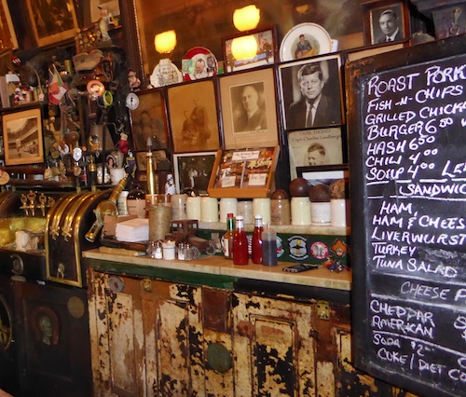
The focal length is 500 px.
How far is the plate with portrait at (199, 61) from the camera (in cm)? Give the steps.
Endpoints: (181, 64), (217, 64)
Physical span ≈ 25.4 cm
Apparent span = 217 - 181 = 36 px
Depth = focal length × physical span / apparent span = 500 × 25.4 / 36 = 352.8 cm
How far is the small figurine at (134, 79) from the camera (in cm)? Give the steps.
Endpoints: (132, 69), (135, 90)
Physical span ≈ 16.8 cm
Apparent span = √((135 - 132)² + (90 - 69)²) = 21 px
Depth = focal length × physical span / apparent span = 500 × 16.8 / 21 = 400.0 cm
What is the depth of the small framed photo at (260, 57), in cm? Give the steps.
Endpoints: (223, 55), (276, 44)
Physical span ≈ 34.7 cm
Apparent span = √((276 - 223)² + (55 - 44)²) = 54 px
Depth = focal length × physical span / apparent span = 500 × 34.7 / 54 = 321.3 cm
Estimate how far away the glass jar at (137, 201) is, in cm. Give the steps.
Endpoints: (137, 188), (138, 217)
Physical span ≈ 21.4 cm
Apparent span = √((138 - 137)² + (217 - 188)²) = 29 px
Depth = focal length × physical span / apparent span = 500 × 21.4 / 29 = 369.0 cm
